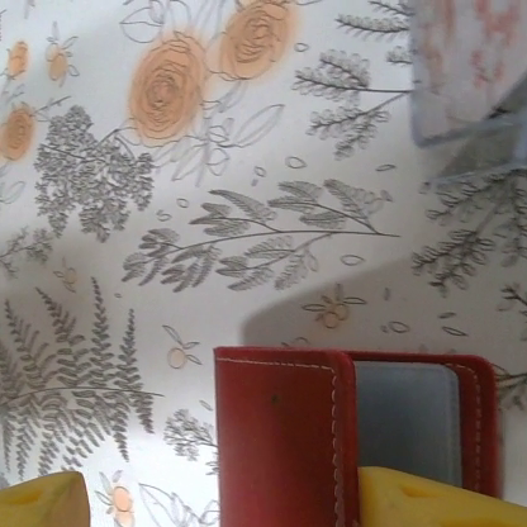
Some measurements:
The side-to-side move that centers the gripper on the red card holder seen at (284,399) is 0.6in to the right.
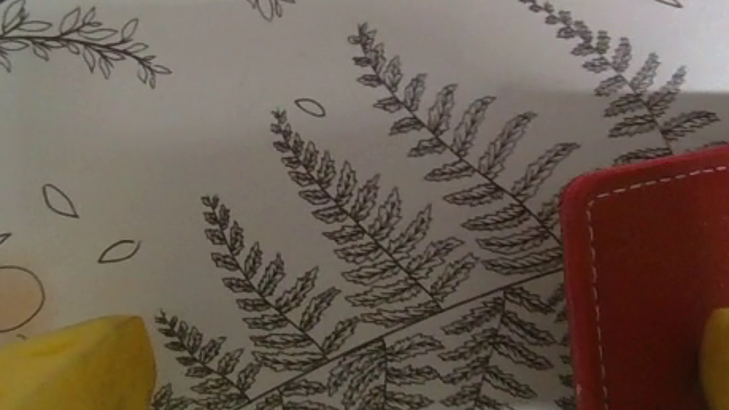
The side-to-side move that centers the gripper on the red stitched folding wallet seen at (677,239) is 1.6in to the right.
